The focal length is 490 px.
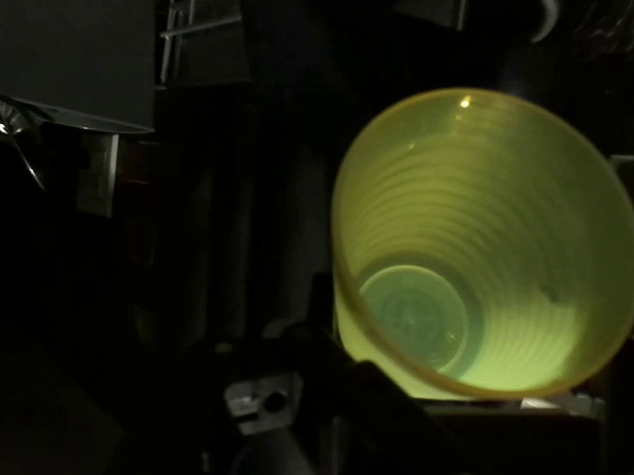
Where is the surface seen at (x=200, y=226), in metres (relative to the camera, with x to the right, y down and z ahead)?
(-0.086, -0.008, 0.373)

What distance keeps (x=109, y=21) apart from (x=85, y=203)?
0.46 metres

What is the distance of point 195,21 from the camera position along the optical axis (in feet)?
1.15

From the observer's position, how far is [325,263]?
0.27 metres

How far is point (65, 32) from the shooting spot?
0.33 metres

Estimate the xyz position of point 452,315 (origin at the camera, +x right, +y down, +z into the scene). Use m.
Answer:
(0.054, 0.031, 0.196)

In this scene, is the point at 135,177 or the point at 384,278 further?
the point at 135,177

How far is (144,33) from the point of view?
14.55 inches

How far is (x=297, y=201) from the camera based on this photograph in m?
0.28

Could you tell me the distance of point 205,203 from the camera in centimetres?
36.7

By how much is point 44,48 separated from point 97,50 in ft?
0.11

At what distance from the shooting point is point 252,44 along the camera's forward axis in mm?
255

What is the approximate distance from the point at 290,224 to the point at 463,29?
136 mm

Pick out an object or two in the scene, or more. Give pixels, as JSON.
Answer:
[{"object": "cup", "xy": [480, 218]}]

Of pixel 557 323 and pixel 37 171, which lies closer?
pixel 557 323

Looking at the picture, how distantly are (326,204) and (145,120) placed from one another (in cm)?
18.0

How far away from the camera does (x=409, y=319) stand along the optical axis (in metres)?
0.20

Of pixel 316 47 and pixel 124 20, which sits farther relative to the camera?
pixel 124 20
